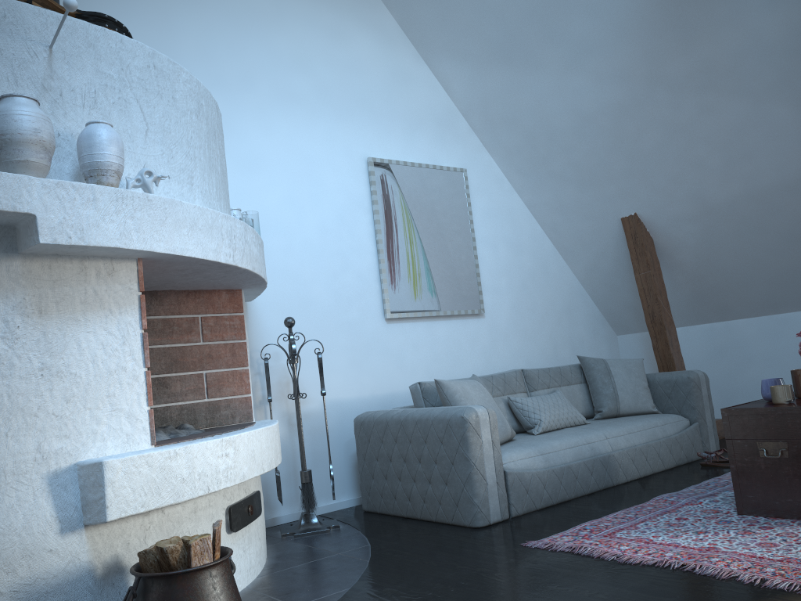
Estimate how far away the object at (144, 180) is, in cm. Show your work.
Edge pixels: (126, 188), (168, 177)
Real size ≈ 16.9 cm
Size in pixels = √((168 - 126)² + (188 - 177)²) = 43 px
Focal length ≈ 690 px
Depth = focal length · real size / size in pixels = 690 · 16.9 / 43 = 271.2 cm
